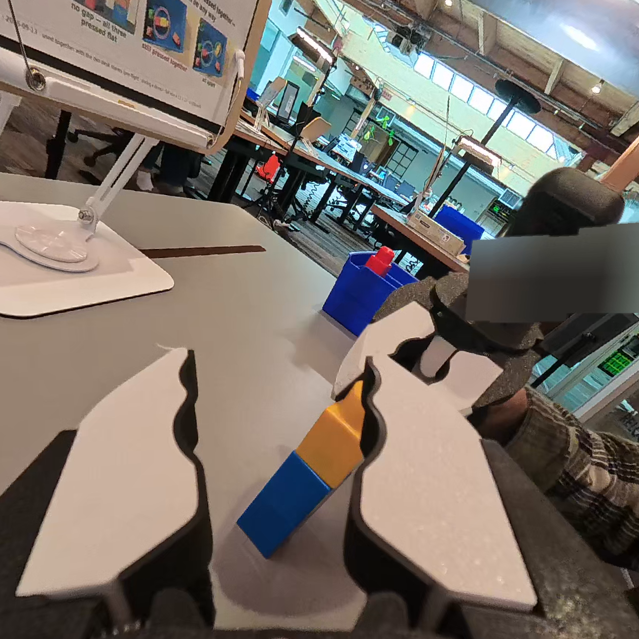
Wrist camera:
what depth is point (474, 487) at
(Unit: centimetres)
7.7
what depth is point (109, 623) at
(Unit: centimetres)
5.3
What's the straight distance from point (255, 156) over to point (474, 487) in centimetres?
333.3
